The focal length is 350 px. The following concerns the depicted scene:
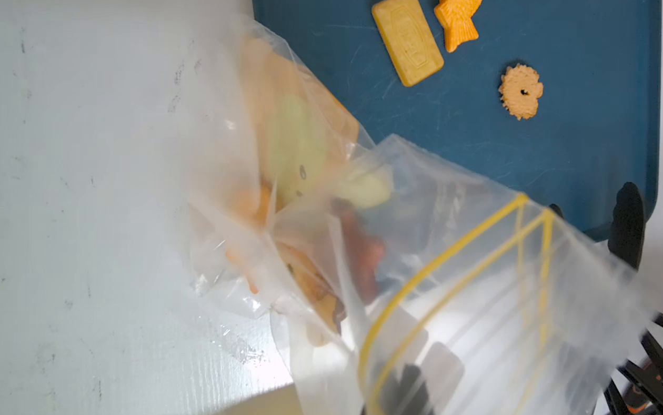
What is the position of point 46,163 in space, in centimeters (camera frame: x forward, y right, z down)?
(22.6, -15.2, -2.4)

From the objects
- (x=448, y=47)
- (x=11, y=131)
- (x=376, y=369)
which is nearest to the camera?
(x=376, y=369)

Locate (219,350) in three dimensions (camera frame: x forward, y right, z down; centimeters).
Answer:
(26.1, -7.1, 8.8)

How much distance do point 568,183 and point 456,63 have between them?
0.511 ft

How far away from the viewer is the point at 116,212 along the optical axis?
0.236 m

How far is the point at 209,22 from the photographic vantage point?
22.7cm

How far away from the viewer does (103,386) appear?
251mm

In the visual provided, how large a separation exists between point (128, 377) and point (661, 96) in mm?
520

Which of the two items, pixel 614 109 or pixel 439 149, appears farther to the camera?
pixel 614 109

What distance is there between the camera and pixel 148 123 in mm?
231

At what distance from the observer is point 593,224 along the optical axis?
31.1 centimetres

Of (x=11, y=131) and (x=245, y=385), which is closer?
(x=11, y=131)

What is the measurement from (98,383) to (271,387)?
0.101 meters

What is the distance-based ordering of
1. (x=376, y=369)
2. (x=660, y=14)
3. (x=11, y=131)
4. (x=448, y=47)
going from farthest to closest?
(x=660, y=14), (x=448, y=47), (x=11, y=131), (x=376, y=369)

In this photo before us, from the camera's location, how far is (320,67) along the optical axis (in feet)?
0.786

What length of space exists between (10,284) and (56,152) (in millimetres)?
72

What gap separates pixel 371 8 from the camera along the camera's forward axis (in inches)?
9.44

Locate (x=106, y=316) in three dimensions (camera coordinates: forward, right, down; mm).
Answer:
(244, -130, 59)

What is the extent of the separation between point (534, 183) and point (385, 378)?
269 mm

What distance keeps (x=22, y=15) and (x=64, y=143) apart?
0.209ft

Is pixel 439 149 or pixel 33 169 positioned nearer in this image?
pixel 33 169

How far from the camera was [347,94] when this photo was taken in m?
0.245

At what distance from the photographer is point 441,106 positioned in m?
0.260
